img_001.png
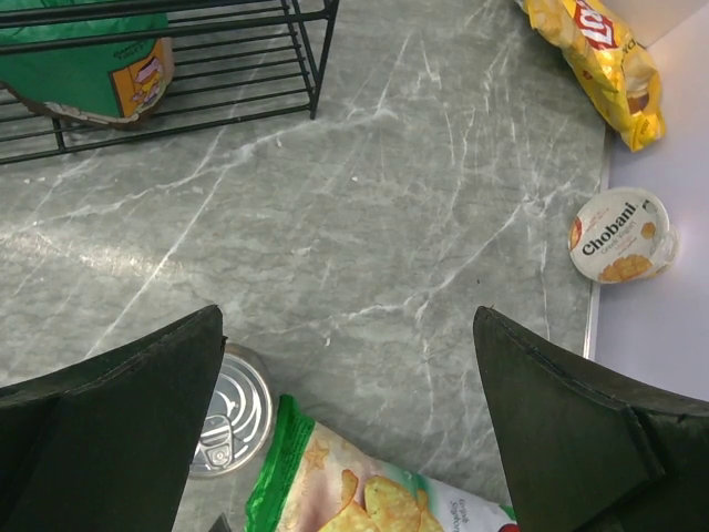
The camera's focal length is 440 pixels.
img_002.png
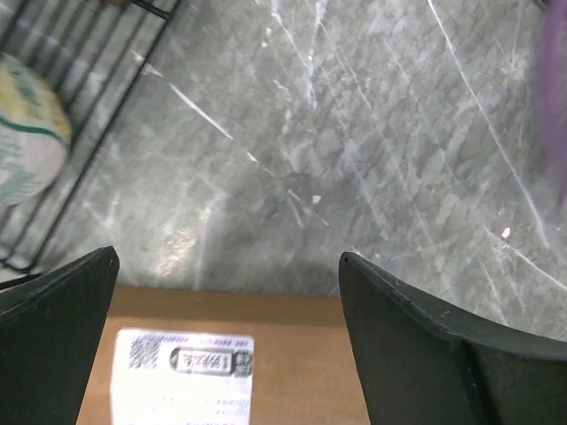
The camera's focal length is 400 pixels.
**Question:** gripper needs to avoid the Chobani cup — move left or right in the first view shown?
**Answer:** left

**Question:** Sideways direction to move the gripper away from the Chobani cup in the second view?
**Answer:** right

